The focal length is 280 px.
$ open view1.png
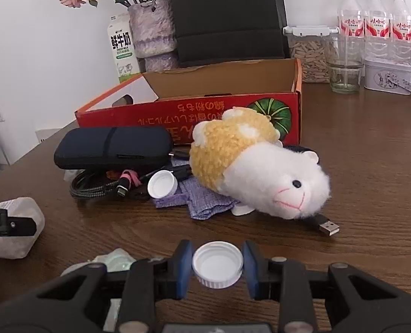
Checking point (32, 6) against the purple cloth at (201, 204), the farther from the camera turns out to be point (32, 6).
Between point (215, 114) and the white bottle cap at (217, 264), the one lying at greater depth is point (215, 114).
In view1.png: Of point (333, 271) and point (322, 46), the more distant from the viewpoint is point (322, 46).
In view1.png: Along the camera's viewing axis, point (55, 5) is 840 millimetres out.
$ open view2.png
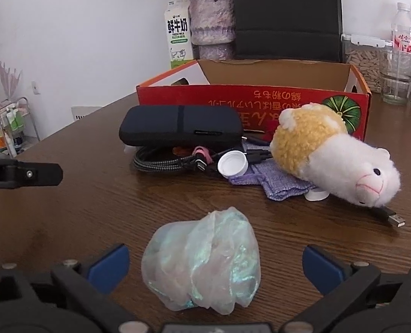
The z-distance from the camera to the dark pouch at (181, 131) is 307 millimetres.
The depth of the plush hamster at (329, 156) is 208 millimetres.
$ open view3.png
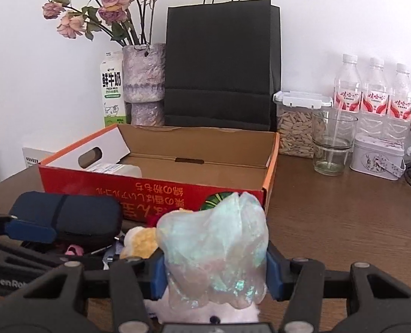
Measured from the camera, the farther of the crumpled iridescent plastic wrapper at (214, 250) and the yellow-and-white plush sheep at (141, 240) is the yellow-and-white plush sheep.
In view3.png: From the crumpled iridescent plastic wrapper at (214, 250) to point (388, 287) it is 68 millimetres.
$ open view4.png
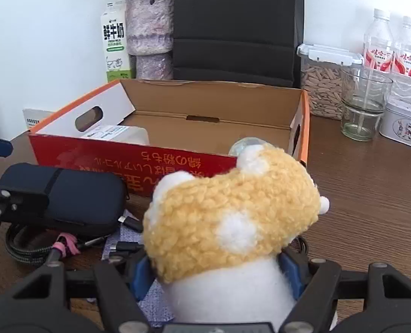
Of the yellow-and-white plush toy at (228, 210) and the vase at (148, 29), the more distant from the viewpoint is the vase.
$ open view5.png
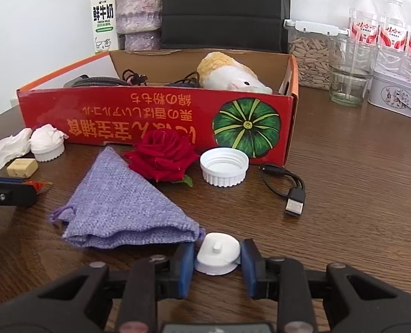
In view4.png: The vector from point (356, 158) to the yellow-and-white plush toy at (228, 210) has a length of 336 millimetres.
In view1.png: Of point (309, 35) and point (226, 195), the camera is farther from point (309, 35).
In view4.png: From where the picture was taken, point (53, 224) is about 217 millimetres away.
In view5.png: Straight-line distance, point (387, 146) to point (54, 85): 457 millimetres.
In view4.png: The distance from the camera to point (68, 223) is 220 millimetres.
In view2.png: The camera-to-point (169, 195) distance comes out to 278 millimetres.
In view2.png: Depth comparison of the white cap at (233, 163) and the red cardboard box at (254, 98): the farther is the red cardboard box.
